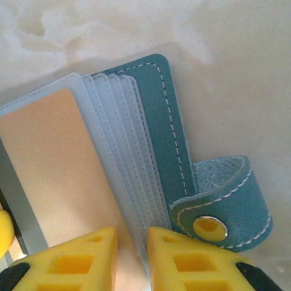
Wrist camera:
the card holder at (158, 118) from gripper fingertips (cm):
4.7
